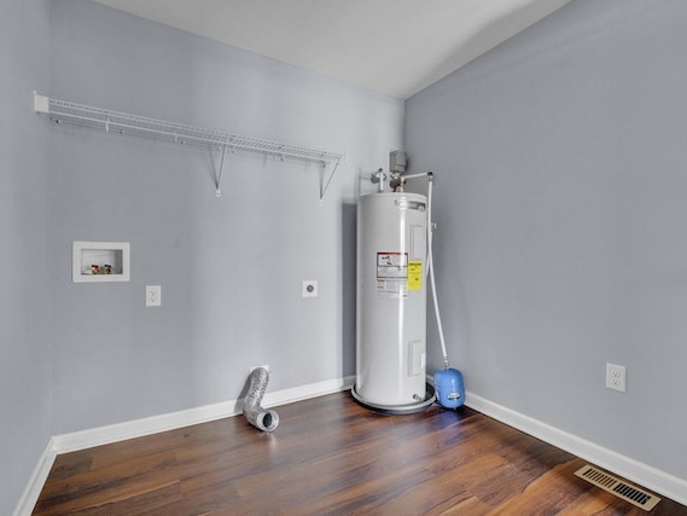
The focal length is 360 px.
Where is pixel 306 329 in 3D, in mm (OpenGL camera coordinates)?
(-275, -531, -2683)

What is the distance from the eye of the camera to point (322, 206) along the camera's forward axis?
275 cm

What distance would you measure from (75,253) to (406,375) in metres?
2.09

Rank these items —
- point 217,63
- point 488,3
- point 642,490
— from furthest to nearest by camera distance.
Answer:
point 217,63 → point 488,3 → point 642,490

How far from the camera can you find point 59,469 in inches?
70.5

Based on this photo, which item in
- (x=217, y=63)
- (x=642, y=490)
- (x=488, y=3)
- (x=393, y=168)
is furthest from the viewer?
(x=393, y=168)

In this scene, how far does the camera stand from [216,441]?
6.76 ft

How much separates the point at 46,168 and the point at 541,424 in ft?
9.91

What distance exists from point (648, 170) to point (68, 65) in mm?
2964

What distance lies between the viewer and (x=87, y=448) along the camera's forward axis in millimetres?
1977

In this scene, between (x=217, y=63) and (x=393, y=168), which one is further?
(x=393, y=168)

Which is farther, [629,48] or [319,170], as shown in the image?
[319,170]

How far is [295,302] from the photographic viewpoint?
2.63 m

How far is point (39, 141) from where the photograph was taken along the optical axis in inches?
68.4

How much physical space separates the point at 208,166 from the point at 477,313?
6.75 feet

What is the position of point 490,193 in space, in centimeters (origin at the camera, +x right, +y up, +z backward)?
(100, 43, -240)

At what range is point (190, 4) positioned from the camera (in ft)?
6.58

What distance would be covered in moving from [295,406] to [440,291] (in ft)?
4.49

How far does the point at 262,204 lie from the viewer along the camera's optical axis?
250 cm

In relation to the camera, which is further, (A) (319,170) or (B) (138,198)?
(A) (319,170)

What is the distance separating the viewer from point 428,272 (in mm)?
2771

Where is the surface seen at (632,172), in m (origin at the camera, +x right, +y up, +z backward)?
(1.39, 0.41, -1.69)

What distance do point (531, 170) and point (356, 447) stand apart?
1912mm
